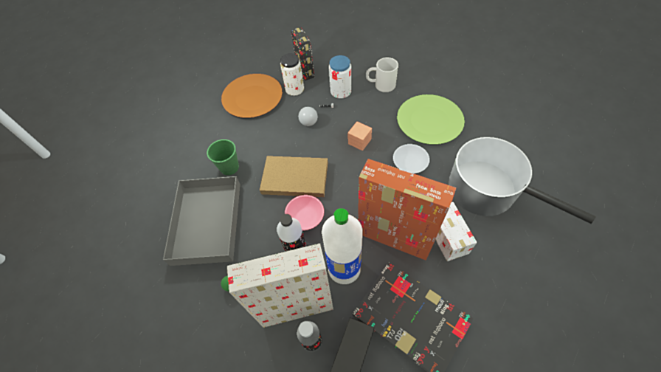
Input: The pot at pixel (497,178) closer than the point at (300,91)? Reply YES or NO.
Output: YES.
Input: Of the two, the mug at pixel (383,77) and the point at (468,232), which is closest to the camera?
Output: The point at (468,232).
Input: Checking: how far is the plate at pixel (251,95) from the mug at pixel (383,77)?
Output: ~0.49 m.
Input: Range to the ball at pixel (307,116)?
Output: ~1.24 m.
